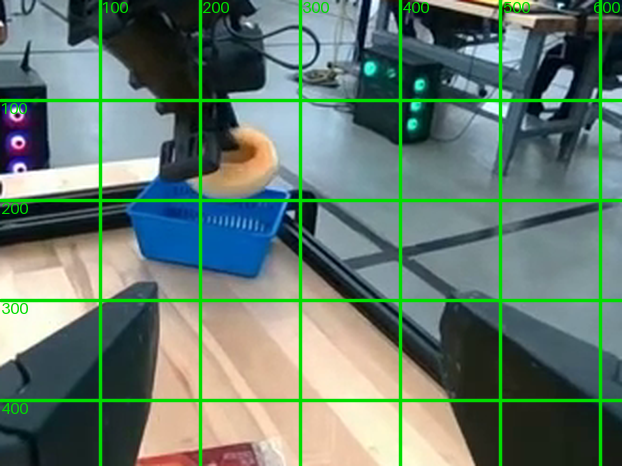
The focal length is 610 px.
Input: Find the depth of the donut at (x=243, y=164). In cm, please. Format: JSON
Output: {"result_cm": 61.1}
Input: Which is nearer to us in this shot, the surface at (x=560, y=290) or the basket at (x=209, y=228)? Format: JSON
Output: {"result": "basket at (x=209, y=228)"}
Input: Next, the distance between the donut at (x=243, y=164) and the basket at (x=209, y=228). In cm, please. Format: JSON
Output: {"result_cm": 7.3}
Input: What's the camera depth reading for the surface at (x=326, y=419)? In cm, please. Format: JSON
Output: {"result_cm": 46.8}
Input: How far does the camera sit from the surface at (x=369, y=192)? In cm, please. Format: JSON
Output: {"result_cm": 297.9}
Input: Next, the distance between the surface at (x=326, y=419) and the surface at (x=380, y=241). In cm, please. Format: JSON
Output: {"result_cm": 211.1}
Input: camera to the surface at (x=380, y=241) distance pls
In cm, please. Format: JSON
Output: {"result_cm": 256.0}
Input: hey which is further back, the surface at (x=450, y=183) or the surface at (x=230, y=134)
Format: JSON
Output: {"result": "surface at (x=450, y=183)"}
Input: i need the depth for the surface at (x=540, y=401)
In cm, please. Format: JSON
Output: {"result_cm": 7.9}
